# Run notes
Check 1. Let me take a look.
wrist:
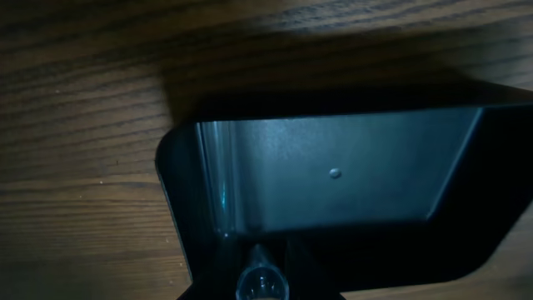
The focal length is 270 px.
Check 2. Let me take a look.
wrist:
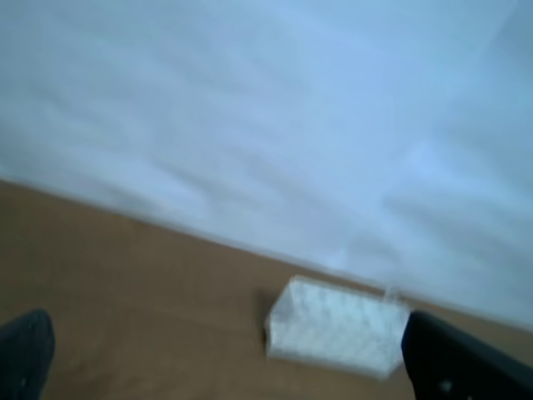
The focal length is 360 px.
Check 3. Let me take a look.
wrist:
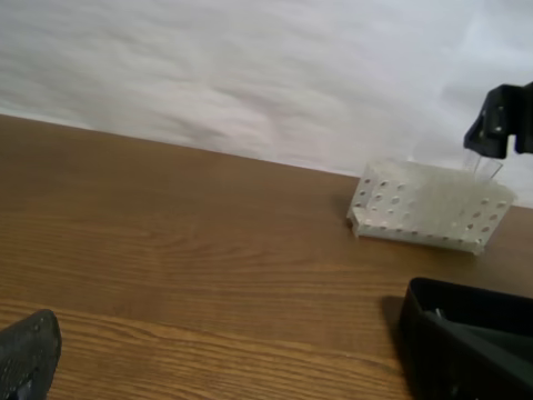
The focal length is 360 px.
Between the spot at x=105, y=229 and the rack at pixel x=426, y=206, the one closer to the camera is the spot at x=105, y=229.
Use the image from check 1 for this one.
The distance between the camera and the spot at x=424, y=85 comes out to 14 cm.
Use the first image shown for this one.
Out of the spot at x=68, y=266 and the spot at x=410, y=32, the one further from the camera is the spot at x=68, y=266.
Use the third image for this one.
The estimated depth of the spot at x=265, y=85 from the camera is 59 cm.
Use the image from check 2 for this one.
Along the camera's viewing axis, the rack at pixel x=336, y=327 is 46 cm out.
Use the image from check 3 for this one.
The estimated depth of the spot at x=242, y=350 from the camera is 30 cm.
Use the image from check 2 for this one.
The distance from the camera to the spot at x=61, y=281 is 43 cm.
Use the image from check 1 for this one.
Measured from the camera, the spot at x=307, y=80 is 14 cm away.
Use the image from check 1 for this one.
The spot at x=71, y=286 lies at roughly 22 cm from the camera.
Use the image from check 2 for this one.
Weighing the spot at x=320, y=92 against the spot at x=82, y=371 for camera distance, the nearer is the spot at x=82, y=371.
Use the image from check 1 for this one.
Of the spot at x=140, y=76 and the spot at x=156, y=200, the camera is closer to the spot at x=140, y=76.
